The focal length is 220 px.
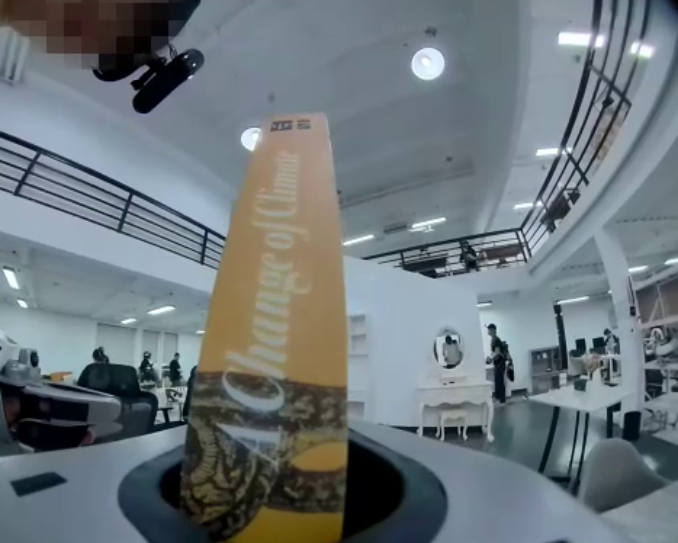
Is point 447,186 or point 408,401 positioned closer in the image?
point 408,401

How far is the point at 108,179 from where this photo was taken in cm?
213.1

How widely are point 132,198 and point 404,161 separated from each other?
20.866ft

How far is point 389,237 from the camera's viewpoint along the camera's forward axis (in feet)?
29.25

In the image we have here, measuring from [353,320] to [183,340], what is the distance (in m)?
7.05

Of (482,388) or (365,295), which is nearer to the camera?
(482,388)

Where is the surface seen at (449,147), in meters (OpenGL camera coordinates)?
(2.962, 3.271, -5.587)

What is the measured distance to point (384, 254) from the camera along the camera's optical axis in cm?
582.0

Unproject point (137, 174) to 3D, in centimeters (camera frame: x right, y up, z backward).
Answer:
(-340.2, 193.8, -285.1)

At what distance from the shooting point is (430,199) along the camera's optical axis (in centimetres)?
738.4

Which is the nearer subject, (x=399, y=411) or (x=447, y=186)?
(x=399, y=411)

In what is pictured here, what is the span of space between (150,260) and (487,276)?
636.9 centimetres

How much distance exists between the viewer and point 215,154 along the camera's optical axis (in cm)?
427.1

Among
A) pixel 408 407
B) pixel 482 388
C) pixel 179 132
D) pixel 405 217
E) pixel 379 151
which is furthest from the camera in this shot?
pixel 405 217

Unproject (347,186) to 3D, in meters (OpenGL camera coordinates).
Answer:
(0.318, 2.588, -6.826)

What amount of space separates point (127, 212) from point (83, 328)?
6.15 meters

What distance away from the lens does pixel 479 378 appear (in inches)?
111.29

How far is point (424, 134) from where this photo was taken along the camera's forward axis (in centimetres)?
526.5

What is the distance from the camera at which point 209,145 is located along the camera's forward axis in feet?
13.42

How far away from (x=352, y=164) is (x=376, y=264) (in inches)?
139.51

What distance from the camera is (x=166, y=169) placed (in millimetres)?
3446

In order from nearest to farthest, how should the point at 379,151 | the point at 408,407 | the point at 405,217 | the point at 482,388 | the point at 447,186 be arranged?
the point at 482,388 < the point at 408,407 < the point at 379,151 < the point at 447,186 < the point at 405,217

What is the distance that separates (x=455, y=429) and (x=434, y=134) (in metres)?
6.18
